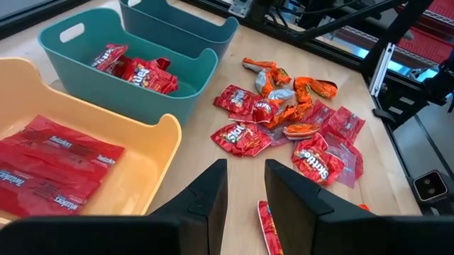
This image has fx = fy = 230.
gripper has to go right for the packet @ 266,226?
yes
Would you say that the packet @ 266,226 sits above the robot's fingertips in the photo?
no
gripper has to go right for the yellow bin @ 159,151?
no
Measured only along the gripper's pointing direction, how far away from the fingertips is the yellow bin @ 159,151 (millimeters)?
145 millimeters
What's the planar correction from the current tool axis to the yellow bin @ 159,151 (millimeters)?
left by 91 millimeters, down by 60 millimeters
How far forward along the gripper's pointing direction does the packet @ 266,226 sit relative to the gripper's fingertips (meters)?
0.11 meters
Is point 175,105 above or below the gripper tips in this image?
above
